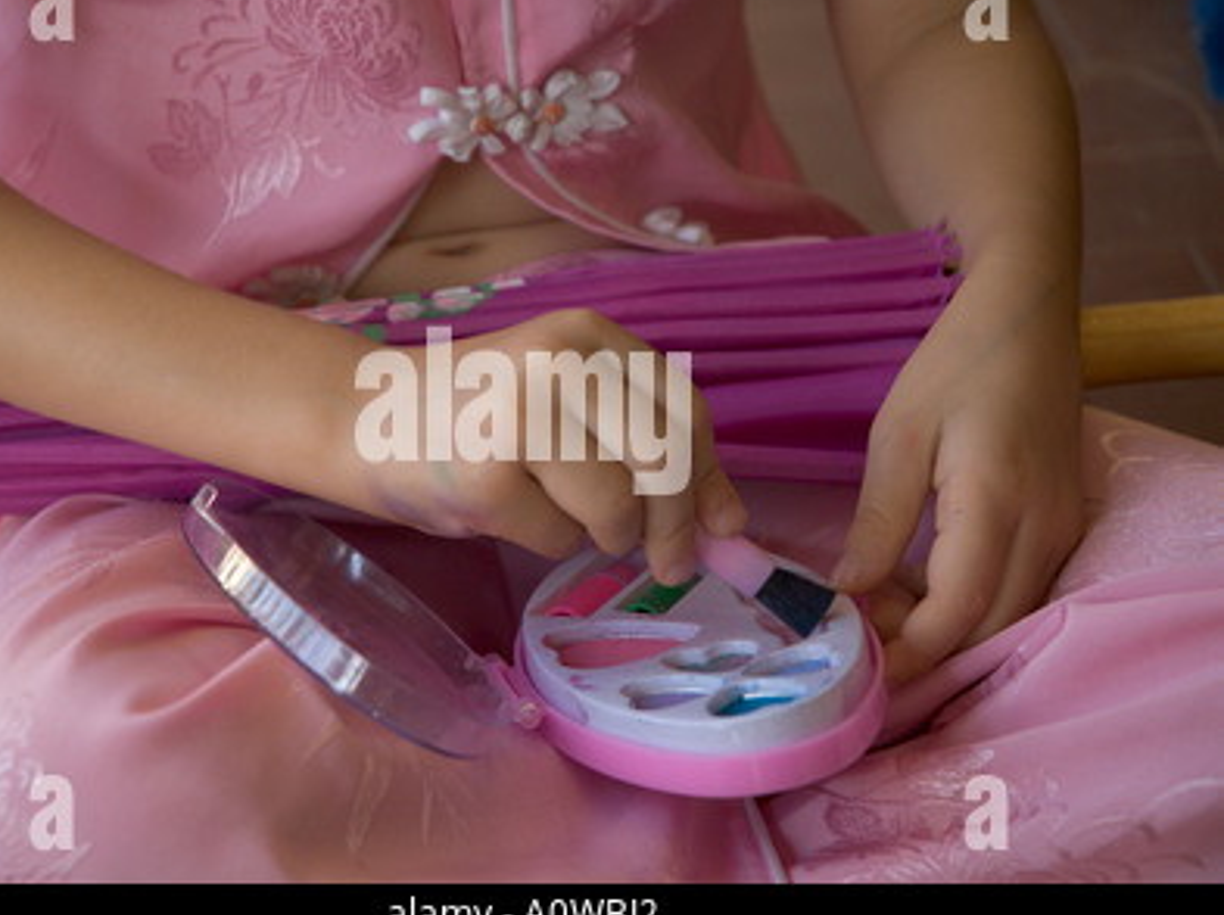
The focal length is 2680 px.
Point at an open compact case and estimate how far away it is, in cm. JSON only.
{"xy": [571, 658], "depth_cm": 51.3}
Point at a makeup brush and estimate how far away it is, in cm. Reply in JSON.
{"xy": [767, 580], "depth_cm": 49.8}
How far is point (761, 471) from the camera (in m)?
0.549
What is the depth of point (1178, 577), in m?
0.505
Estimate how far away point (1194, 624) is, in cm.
49.7
